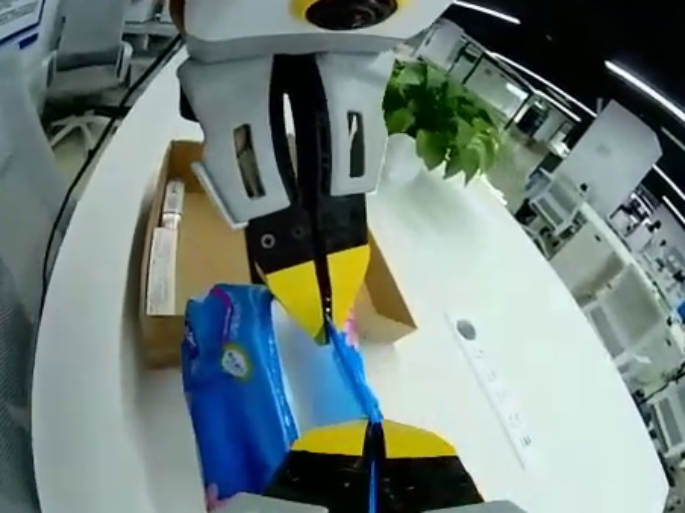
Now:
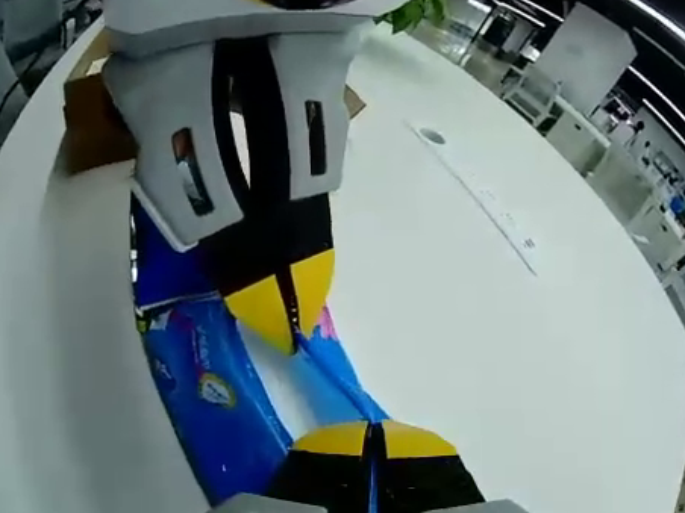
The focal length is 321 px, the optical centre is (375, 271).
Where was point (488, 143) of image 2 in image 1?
[513, 319]
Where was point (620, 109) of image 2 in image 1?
[640, 209]
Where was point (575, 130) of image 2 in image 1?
[594, 242]
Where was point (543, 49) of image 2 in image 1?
[573, 146]
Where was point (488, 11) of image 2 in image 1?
[524, 98]
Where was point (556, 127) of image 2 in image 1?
[576, 238]
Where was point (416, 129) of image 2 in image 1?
[452, 321]
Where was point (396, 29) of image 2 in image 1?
[448, 173]
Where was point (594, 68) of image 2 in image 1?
[620, 169]
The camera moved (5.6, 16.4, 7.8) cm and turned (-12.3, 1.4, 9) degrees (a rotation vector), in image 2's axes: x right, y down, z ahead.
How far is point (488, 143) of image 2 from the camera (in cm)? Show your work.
In image 1: (513, 319)
Lens distortion: too large to triangulate
Depth: about 53.9 cm
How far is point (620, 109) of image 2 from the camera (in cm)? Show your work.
In image 1: (640, 209)
Lens distortion: too large to triangulate
Depth: about 388.4 cm
